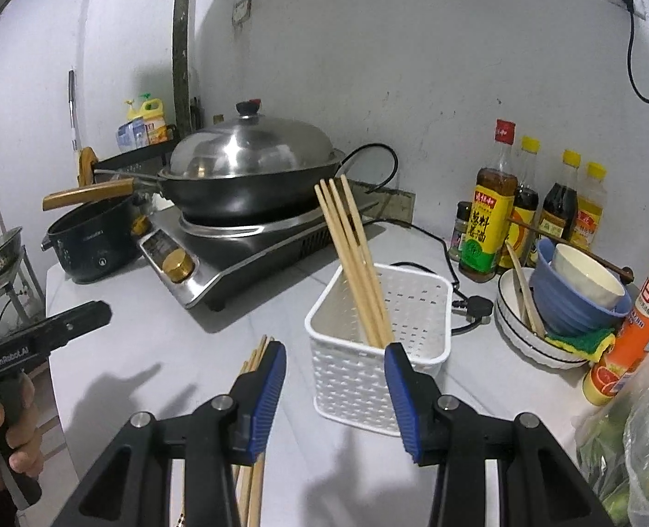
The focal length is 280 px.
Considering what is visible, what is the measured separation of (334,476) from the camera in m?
0.188

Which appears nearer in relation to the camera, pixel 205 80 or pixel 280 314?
pixel 280 314

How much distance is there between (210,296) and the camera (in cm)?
33.8

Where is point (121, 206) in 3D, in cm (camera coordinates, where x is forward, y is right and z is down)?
(44.4, -40.1, -11.5)

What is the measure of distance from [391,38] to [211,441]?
0.657 metres

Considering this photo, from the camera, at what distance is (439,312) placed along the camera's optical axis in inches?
9.20

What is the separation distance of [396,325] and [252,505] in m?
0.218

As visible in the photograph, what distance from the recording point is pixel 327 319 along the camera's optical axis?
0.222m

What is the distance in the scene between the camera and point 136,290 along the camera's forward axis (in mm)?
420

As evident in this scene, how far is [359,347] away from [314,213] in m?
0.297

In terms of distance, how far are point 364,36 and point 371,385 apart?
650mm

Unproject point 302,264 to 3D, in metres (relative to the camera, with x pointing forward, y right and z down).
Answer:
(0.475, -0.037, 0.001)

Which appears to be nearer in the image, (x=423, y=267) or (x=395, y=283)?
(x=395, y=283)

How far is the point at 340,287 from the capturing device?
242mm

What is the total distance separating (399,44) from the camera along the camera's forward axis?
1.424ft

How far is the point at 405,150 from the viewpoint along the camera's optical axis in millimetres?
542

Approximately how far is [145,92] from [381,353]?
1284mm

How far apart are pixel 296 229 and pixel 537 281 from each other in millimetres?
336

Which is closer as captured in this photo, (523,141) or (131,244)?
(523,141)

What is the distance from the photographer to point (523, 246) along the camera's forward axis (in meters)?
0.395

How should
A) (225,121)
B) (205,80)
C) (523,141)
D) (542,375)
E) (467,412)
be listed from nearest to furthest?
(467,412), (542,375), (523,141), (225,121), (205,80)

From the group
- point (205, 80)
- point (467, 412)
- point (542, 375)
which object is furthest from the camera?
point (205, 80)

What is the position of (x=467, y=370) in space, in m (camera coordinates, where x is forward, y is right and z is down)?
(0.276, 0.162, 0.121)
